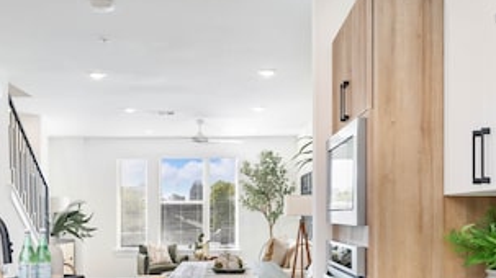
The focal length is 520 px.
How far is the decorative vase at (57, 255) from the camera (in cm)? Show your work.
Edge pixels: (54, 237), (58, 277)
Real span ~ 20.7 cm
Span in the image = sqrt((58 - 54)**2 + (277 - 237)**2) = 40 px
Depth = focal length * real span / span in the image = 520 * 20.7 / 40 = 269.1 cm
